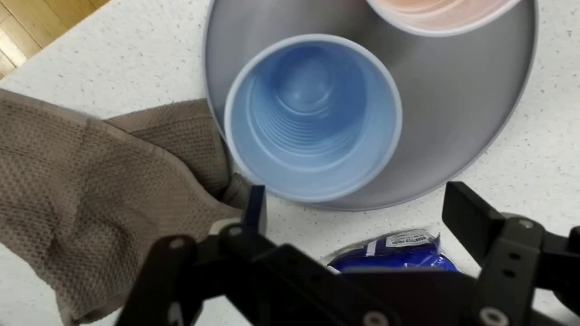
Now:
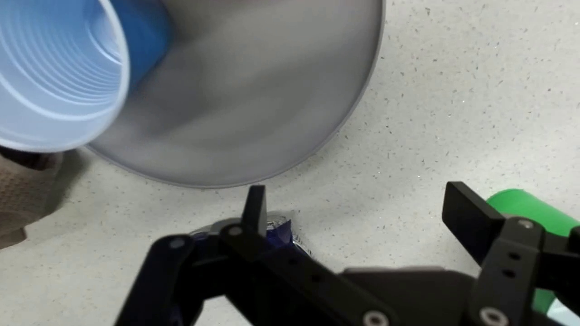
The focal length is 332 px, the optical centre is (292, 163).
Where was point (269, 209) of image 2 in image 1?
[410, 223]
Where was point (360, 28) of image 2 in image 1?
[506, 57]
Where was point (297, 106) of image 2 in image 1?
[444, 131]
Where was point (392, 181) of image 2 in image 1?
[528, 188]
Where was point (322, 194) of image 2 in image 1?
hidden
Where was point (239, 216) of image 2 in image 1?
[383, 232]
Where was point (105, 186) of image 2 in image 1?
[270, 216]
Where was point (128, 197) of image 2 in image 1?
[288, 223]
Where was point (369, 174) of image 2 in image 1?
[506, 184]
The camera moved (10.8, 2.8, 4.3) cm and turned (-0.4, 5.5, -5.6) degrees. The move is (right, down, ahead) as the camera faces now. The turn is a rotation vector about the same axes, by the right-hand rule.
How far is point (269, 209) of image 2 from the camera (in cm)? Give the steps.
Same point in image 1: (410, 223)
Lens distortion: small
With the camera's turn undone = (410, 223) rotated by (0.4, -5.5, 5.6) degrees = (369, 228)
Shift in x = 369 - 269 = 100 px
Pixels from centre = 369 - 292 = 77 px
Depth = (focal length · move right - pixels from centre · move ahead) / shift = (332 · 10.8 - 77 · 4.3) / 100 = (3585.6 - 331.1) / 100 = 3254.5 / 100 = 32.5 cm
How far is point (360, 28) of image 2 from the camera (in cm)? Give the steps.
Same point in image 1: (506, 57)
Lens distortion: small
With the camera's turn undone = (506, 57) rotated by (0.4, -5.5, 5.6) degrees = (472, 79)
Shift in x = 472 - 360 = 112 px
Pixels from centre = 472 - 292 = 180 px
Depth = (focal length · move right - pixels from centre · move ahead) / shift = (332 · 10.8 - 180 · 4.3) / 112 = (3585.6 - 774) / 112 = 2811.6 / 112 = 25.1 cm
